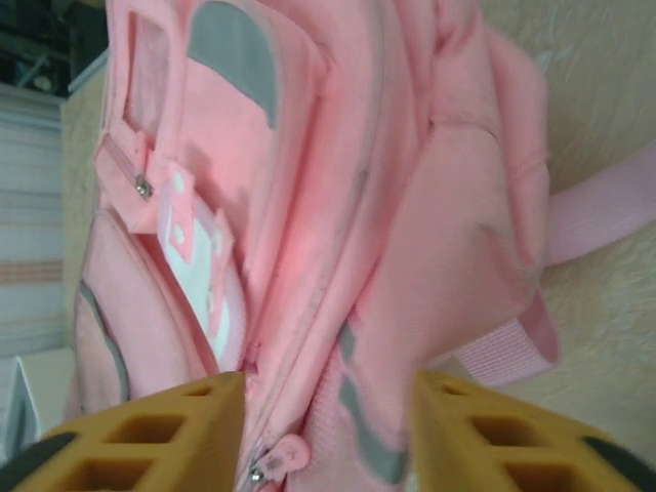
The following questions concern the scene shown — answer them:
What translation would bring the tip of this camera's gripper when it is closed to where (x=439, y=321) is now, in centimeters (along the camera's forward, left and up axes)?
(1.8, -3.1, 1.2)

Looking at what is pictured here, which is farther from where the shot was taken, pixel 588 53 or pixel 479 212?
pixel 588 53

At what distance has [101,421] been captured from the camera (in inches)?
2.66

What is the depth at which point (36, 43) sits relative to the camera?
214.6cm

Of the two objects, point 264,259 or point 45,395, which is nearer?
point 264,259

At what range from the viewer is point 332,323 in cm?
12.3

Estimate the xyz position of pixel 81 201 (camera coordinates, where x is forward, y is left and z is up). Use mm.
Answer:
(525, 320, 55)

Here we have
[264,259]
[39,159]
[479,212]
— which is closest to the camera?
[479,212]

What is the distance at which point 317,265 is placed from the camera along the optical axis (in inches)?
4.93

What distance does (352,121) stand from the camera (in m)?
0.119

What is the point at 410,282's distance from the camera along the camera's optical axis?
115 millimetres

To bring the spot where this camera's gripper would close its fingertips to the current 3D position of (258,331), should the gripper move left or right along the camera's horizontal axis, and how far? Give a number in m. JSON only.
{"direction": "left", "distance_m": 0.025}

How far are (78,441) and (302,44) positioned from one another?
11.9cm

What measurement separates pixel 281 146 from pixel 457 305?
0.236ft

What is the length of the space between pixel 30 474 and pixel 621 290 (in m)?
0.178

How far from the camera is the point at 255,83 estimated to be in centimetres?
14.0

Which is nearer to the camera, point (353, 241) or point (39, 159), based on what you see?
point (353, 241)

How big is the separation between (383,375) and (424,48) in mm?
97

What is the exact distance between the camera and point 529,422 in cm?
6.7

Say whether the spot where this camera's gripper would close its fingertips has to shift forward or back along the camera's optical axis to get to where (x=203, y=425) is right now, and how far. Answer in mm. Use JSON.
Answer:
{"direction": "back", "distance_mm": 28}

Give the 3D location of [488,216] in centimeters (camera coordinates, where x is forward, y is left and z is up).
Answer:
(11.1, -4.5, 0.7)

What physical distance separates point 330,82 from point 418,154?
3.6 cm

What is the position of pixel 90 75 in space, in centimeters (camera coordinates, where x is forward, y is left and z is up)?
(50.9, 29.9, 21.4)

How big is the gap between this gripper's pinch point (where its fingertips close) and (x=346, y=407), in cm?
3.4

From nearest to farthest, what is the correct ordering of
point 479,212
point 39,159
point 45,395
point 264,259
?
point 479,212 → point 264,259 → point 45,395 → point 39,159

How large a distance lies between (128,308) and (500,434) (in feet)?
0.822

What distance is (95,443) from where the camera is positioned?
61mm
